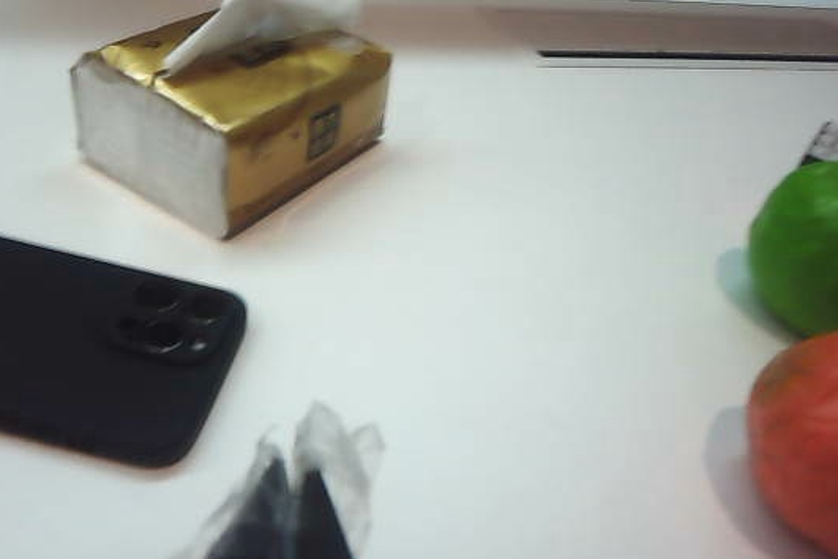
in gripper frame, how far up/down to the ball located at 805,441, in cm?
Down 8.9 cm.
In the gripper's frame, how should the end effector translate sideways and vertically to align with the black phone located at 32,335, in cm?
Left 10.8 cm, down 8.5 cm.
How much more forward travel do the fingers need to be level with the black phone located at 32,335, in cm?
13.5 cm.
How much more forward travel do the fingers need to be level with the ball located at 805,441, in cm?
9.2 cm.
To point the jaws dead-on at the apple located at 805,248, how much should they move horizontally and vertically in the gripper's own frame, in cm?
Right 19.5 cm, down 8.5 cm.
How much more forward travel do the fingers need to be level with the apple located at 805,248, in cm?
19.4 cm.
